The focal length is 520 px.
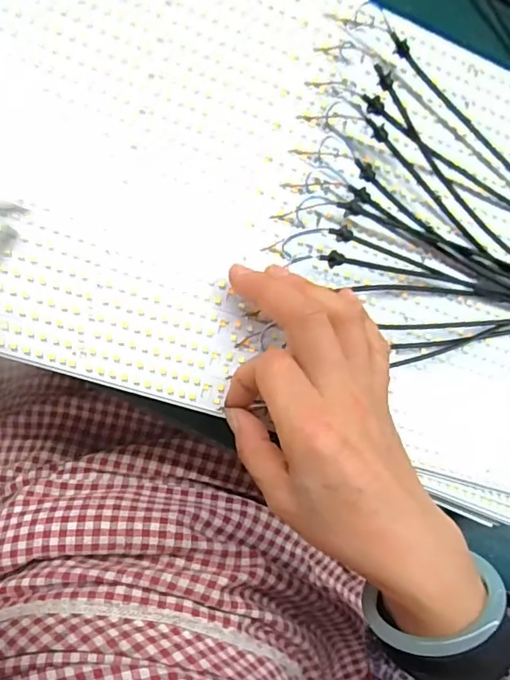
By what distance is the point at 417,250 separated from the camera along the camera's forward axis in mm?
355

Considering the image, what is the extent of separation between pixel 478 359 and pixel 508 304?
0.036 m

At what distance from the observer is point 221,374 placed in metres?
0.298

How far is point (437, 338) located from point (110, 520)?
0.764 feet

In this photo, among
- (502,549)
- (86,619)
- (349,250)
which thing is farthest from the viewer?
(502,549)

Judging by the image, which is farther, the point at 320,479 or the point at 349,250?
the point at 349,250

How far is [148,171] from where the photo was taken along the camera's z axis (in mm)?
301

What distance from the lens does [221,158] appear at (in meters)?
0.317

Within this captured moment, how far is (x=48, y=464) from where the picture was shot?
367 millimetres

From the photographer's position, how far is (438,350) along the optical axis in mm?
351

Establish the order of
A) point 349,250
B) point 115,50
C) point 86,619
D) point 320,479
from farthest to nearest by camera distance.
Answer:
1. point 349,250
2. point 115,50
3. point 86,619
4. point 320,479

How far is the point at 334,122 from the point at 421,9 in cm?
12.3

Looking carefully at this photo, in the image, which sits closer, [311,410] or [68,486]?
[311,410]

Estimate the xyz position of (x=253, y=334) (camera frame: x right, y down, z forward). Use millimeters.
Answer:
(-5, 4, 308)

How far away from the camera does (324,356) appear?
0.850 ft

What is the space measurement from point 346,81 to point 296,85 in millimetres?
30

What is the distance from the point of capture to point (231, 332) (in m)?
0.304

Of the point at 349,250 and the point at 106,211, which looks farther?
the point at 349,250

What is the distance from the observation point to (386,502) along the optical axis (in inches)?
9.50

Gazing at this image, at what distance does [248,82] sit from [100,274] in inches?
5.07

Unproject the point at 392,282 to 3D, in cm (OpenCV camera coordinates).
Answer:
(7.4, -2.3, 34.6)

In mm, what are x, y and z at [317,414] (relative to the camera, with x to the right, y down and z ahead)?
(25, 38, 241)

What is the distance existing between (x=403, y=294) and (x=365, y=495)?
5.81 inches
